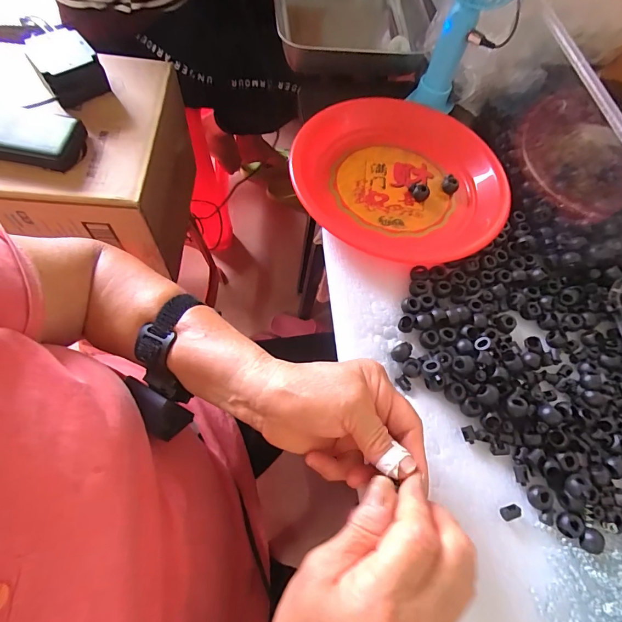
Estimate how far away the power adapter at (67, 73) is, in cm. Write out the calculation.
Endpoints: (49, 31), (85, 102)
Real size ~ 10.9 cm
Size in the image = sqrt((85 - 49)**2 + (102 - 31)**2) = 80 px
Focal length ~ 390 px
Distance = focal length * real size / size in the image = 390 * 10.9 / 80 = 53.1 cm
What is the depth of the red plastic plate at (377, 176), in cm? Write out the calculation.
Endpoints: (290, 181), (508, 181)
Real size ~ 23.9 cm
Size in the image = 508 - 290 = 218 px
Distance = focal length * real size / size in the image = 390 * 23.9 / 218 = 42.8 cm
